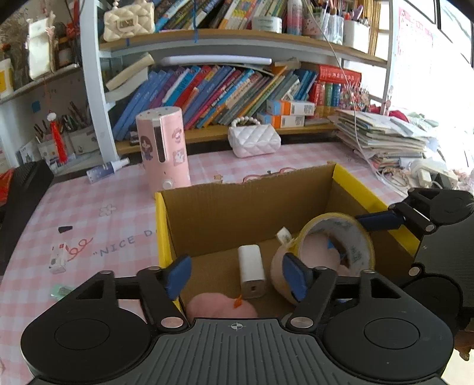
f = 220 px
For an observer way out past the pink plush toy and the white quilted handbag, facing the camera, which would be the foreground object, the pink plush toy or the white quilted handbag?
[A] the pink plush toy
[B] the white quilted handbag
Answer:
B
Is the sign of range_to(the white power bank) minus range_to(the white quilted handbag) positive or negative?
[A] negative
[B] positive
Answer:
A
